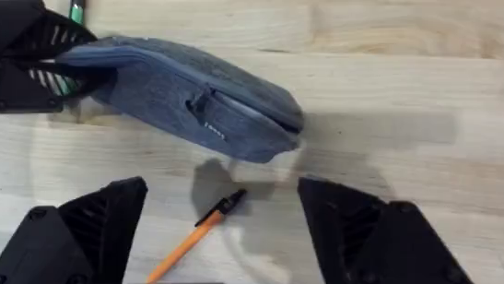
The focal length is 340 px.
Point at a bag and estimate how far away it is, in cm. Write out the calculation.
Position in the image: (175, 87)
Opposite edges: (78, 46), (297, 138)
Span in the image = sqrt((297 - 78)^2 + (138 - 46)^2) = 238 px
Real span ≈ 19.7 cm
Distance from the camera = focal length * real span / span in the image = 340 * 19.7 / 238 = 28.1 cm
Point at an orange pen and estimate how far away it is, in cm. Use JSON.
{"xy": [227, 204], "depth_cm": 33.9}
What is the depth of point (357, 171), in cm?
32.1
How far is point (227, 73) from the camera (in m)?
0.26
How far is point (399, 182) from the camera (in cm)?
31.3
